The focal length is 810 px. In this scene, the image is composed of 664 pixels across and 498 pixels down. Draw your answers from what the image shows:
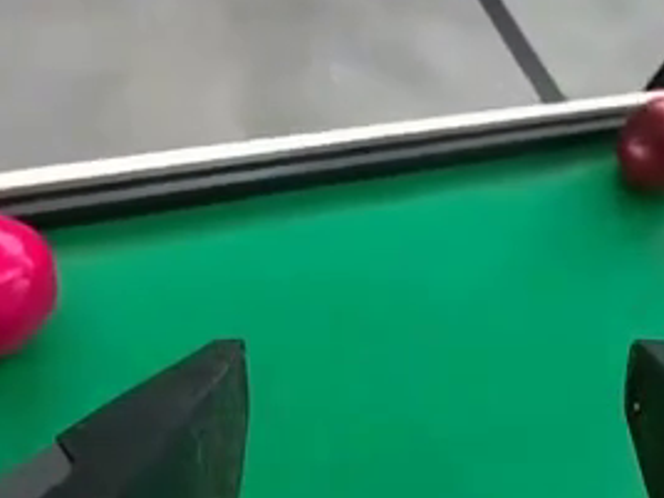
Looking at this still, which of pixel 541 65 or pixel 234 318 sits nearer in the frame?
pixel 234 318

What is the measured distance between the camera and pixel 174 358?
1.392 feet

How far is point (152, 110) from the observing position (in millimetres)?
1666

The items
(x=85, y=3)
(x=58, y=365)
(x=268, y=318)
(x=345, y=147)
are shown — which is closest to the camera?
(x=58, y=365)

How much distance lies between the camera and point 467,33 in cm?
203.6

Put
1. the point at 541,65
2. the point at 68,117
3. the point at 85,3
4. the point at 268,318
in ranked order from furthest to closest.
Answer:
the point at 541,65, the point at 85,3, the point at 68,117, the point at 268,318

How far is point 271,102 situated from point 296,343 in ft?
4.470

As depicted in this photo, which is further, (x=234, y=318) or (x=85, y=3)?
(x=85, y=3)

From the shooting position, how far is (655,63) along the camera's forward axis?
84.45 inches

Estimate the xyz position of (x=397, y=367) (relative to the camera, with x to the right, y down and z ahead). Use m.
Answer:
(0.037, 0.066, 0.449)

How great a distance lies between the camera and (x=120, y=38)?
1761mm

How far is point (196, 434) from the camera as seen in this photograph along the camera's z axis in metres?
0.084

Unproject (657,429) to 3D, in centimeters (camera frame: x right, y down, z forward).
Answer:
(4.0, 2.2, 9.6)

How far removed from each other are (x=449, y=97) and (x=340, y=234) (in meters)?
1.463

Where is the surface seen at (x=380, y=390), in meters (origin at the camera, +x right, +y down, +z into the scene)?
(0.027, 0.077, 0.439)

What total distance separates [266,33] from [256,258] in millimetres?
1495

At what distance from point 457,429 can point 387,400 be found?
0.041 meters

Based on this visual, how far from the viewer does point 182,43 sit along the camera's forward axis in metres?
1.798

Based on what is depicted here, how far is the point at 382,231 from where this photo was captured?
1.642ft

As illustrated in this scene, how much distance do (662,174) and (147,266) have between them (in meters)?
0.339

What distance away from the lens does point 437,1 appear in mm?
2081

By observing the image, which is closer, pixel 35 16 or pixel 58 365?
pixel 58 365

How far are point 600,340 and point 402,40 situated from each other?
1.577 m
